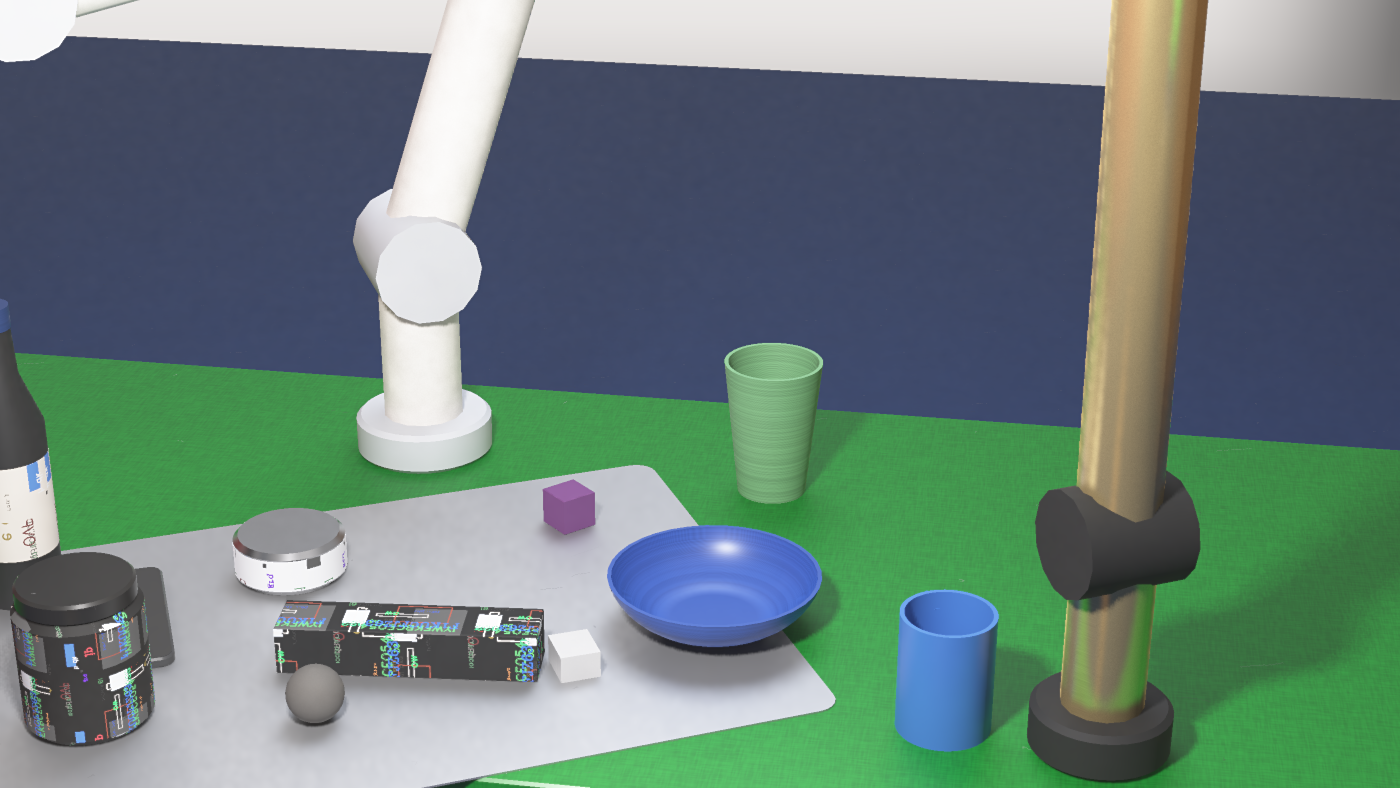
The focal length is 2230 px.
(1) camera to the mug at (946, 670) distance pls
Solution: 1.46 m.
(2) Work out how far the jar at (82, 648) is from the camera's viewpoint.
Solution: It's about 1.45 m away.
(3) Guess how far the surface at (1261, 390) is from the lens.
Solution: Looks like 4.08 m.
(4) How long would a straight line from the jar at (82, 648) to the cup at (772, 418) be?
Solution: I get 0.59 m.
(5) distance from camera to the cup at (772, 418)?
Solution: It's 1.79 m away.
